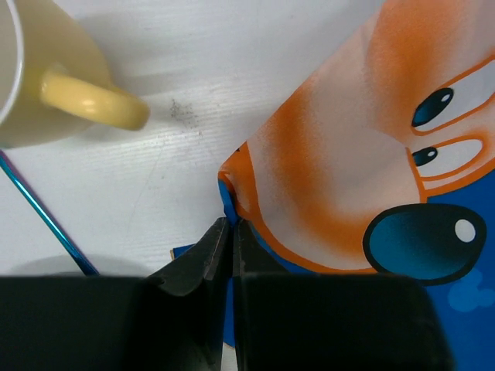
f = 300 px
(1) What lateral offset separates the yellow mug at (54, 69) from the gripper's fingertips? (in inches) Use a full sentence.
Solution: Relative to the jaws, the side-to-side position of the yellow mug at (54, 69) is 2.6 inches left.
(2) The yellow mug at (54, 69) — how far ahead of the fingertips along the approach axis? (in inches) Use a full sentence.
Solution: Looking down the gripper's axis, the fingertips are behind the yellow mug at (54, 69) by 1.0 inches.
